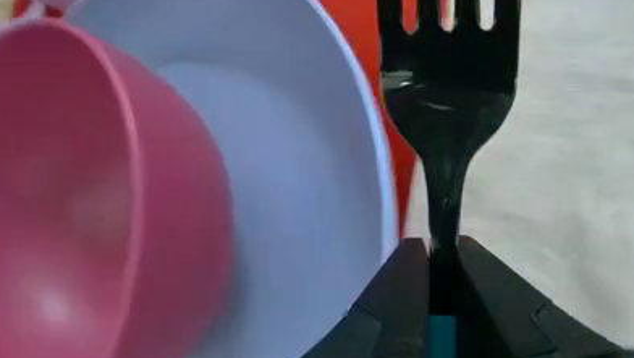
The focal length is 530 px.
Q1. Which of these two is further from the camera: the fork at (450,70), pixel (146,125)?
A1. In terms of distance to the camera, between the fork at (450,70) and pixel (146,125) the larger belongs to pixel (146,125).

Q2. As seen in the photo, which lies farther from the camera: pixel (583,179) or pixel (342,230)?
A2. Of pixel (583,179) and pixel (342,230), the camera is farther from pixel (342,230).

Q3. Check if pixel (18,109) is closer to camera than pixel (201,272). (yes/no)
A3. No

